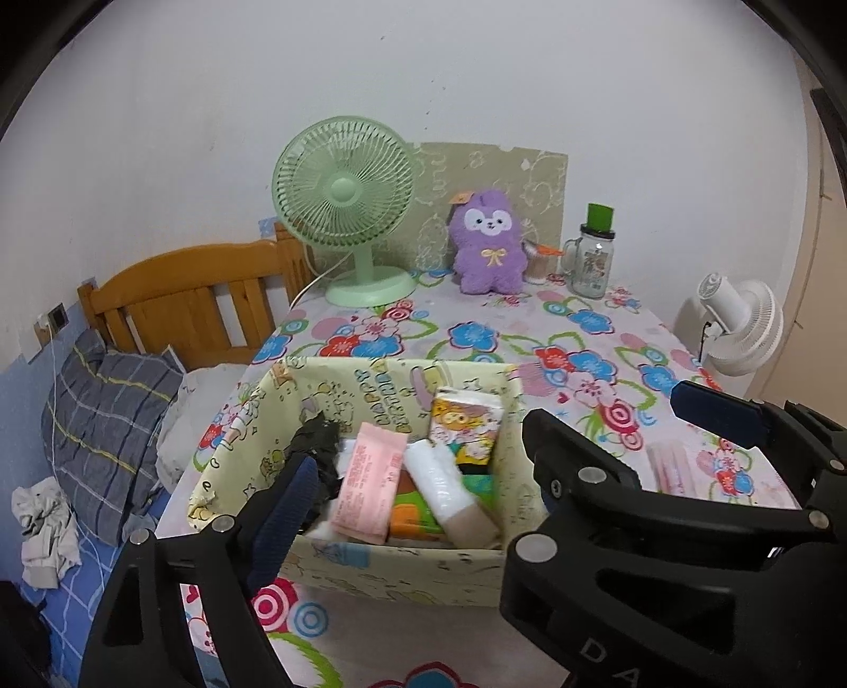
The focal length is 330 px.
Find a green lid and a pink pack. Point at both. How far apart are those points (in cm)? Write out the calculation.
Green lid: at (598, 220), depth ≈ 49.8 cm
Pink pack: at (369, 488), depth ≈ 22.0 cm
Gap across the image ≈ 50.9 cm
Depth gap = 49.8 - 22.0 = 27.8 cm
Straight-line distance = √(gap across the image² + depth gap²) = √(50.9² + 27.8²) = 58.0 cm
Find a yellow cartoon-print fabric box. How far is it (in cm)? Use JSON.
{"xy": [389, 392], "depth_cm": 25.8}
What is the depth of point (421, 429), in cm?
27.3
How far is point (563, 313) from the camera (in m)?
0.526
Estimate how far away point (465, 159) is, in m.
0.558
